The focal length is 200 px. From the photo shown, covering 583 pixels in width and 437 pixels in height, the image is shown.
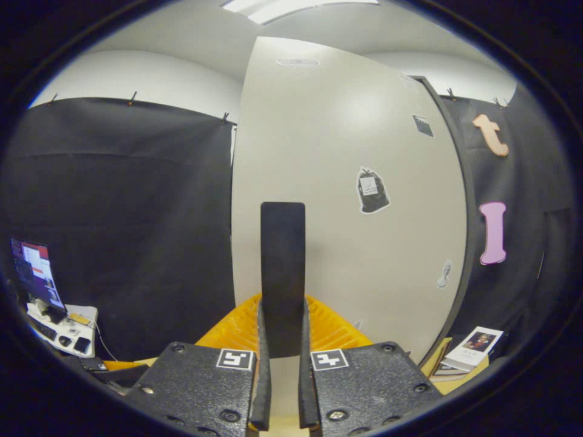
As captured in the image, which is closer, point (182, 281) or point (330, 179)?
point (330, 179)

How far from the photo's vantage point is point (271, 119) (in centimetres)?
19.4

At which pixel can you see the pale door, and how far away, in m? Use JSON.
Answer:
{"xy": [342, 200], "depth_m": 0.182}

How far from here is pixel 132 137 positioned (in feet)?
1.21

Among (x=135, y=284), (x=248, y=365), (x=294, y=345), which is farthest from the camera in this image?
(x=135, y=284)

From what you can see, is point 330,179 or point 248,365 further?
point 330,179

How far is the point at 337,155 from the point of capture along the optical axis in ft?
0.61

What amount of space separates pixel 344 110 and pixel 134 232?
1.846 ft

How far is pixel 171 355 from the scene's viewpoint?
0.172 ft

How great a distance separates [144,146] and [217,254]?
0.44m

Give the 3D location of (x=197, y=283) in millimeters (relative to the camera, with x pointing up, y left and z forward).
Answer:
(-227, 288, 515)

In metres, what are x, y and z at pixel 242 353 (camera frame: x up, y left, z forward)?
(-0.068, 0.021, 0.064)

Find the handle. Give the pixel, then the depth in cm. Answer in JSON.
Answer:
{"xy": [282, 274], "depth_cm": 13.2}

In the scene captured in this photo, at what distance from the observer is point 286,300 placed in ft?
0.43

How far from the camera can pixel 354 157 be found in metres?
0.19

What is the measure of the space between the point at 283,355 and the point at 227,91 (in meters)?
1.90

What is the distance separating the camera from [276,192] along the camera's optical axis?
0.598 ft

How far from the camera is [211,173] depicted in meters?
0.57

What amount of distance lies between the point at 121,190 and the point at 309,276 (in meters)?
0.54
